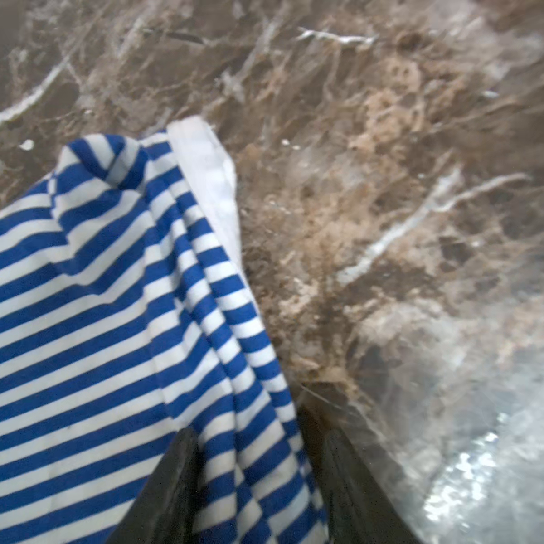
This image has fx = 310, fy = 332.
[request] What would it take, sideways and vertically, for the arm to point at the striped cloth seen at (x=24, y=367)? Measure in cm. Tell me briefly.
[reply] 8.5 cm left and 1.0 cm up, then it's aligned.
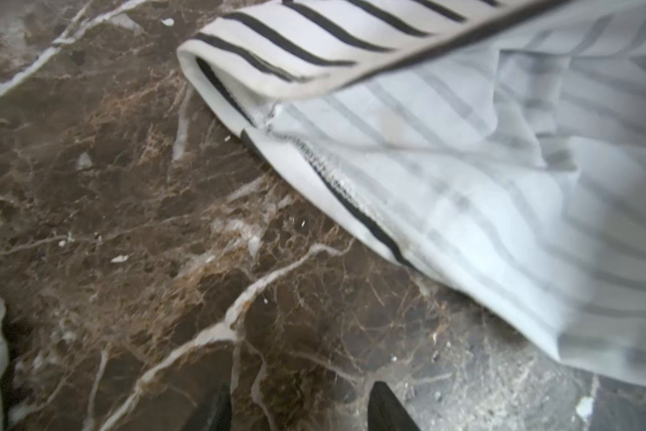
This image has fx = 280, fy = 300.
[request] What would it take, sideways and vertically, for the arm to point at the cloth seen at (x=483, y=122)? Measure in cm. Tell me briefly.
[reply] 8.3 cm right and 7.4 cm up, then it's aligned.
